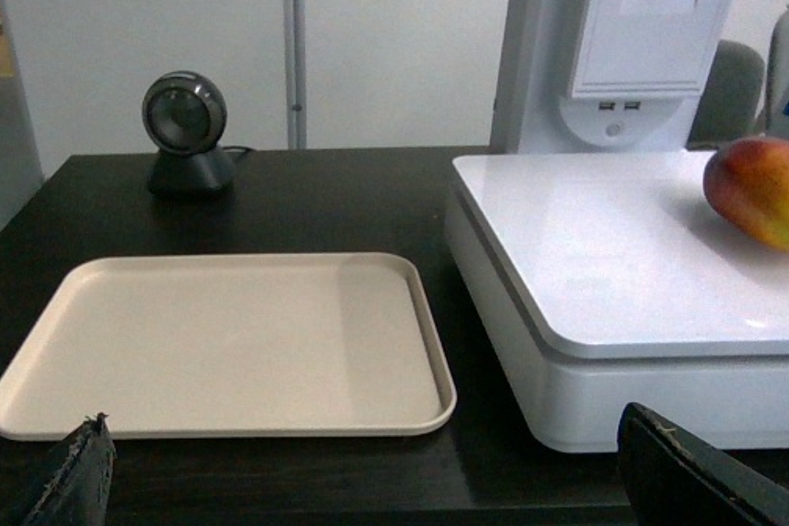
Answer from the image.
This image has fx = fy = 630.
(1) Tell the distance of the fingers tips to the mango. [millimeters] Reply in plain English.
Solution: The Euclidean distance from the gripper fingertips to the mango is 411 mm.
